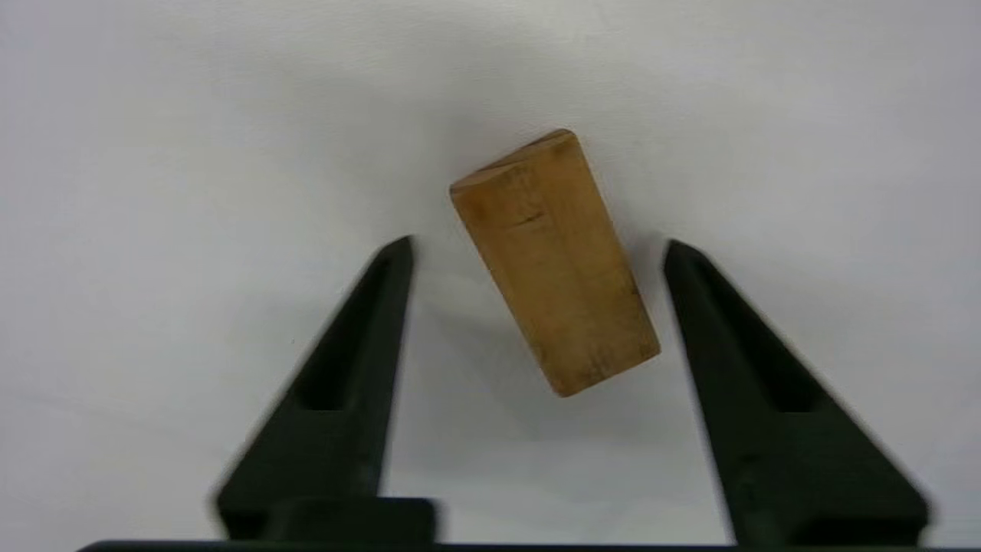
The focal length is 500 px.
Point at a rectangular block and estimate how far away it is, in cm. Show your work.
Location: (529, 202)
Opposite edges: (503, 294), (616, 237)
Size in pixels = √((616 - 503)² + (294 - 237)²) = 127 px
True size ≈ 3.1 cm
Distance from the camera = focal length · true size / size in pixels = 500 · 3.1 / 127 = 12.2 cm
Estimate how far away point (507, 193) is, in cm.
11.5
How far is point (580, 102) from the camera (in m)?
0.129
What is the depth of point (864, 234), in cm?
15.1
